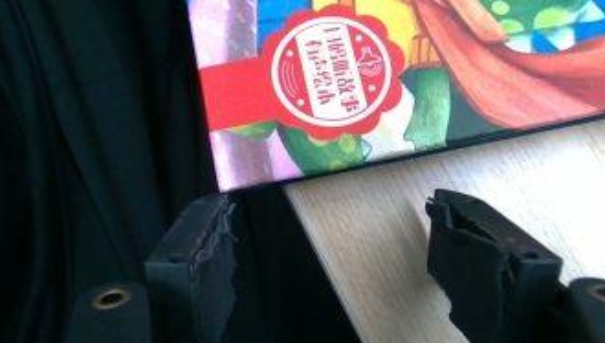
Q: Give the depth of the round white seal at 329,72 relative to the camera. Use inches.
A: Close to 4.4 in.
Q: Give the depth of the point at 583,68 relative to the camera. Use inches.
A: Close to 4.3 in.
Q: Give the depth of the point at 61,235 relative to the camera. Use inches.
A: Close to 7.6 in.
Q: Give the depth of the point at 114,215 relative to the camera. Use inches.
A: Close to 7.6 in.
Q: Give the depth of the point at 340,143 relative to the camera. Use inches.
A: Close to 4.1 in.
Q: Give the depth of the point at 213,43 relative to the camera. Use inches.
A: Close to 4.6 in.
